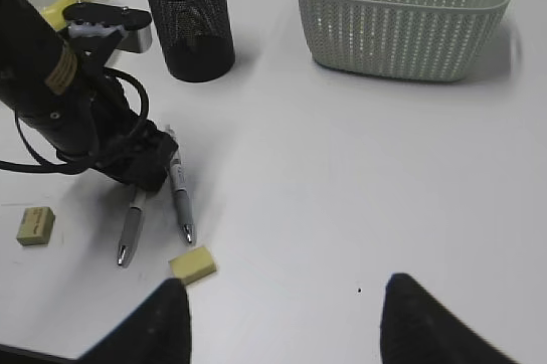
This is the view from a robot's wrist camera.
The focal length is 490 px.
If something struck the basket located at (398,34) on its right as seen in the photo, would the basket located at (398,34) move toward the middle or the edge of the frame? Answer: the middle
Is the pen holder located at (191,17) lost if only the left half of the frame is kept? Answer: no
